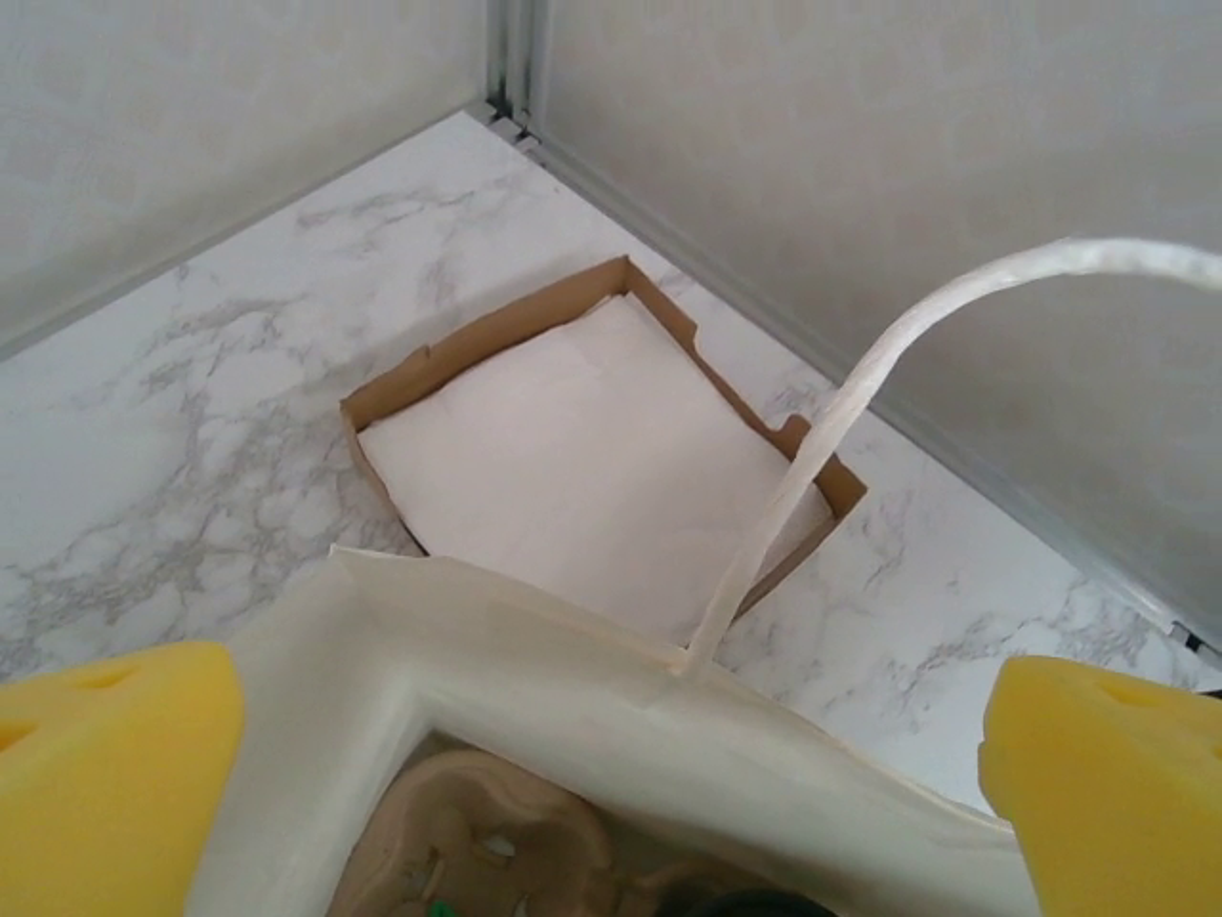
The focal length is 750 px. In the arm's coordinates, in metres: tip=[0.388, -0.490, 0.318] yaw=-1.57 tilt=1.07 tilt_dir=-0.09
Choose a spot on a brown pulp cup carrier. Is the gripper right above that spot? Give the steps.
Brown pulp cup carrier: at (478, 841)
Where the gripper would land: (505, 845)
Offset right in the image ≈ -0.012 m
Offset up in the image ≈ 0.002 m
Image right, in the arm's axes = (cos(yaw), sin(yaw)) = (cos(-1.57), sin(-1.57)) = (0.001, -1.000)
Image up, in the arm's axes = (-sin(yaw), cos(yaw)) = (1.000, 0.001)
Move = offset right * image right + offset up * image up = -0.012 * (0.001, -1.000) + 0.002 * (1.000, 0.001) = (0.002, 0.012) m
New position = tip + move = (0.388, -0.490) + (0.002, 0.012) = (0.390, -0.478) m
Length of the move = sqrt(0.002^2 + 0.012^2) = 0.012 m
Lined up (within 0.02 m)? 0.012 < 0.02, so yes
